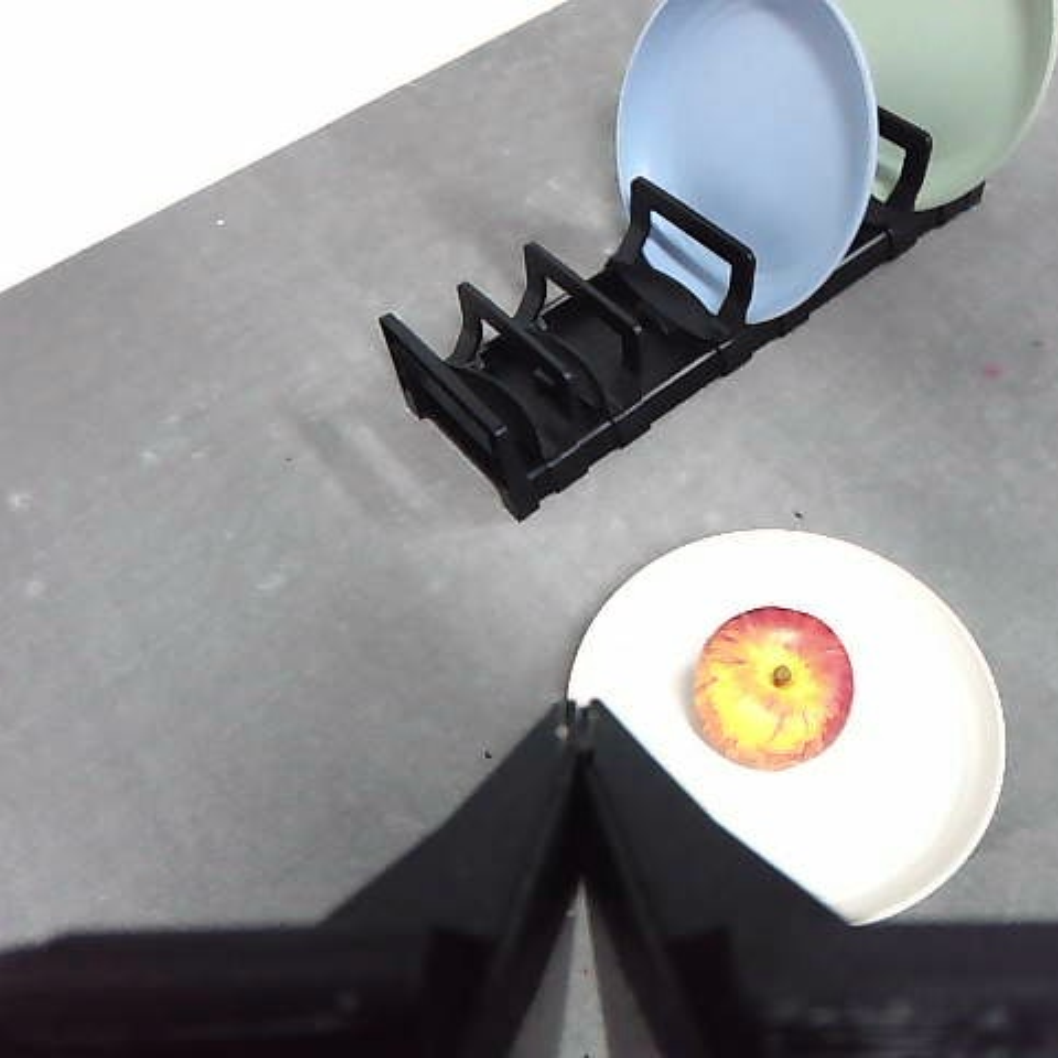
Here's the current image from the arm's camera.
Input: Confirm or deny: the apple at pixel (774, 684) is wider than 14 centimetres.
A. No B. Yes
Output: A. No
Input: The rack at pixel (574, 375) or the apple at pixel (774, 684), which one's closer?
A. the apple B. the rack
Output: A. the apple
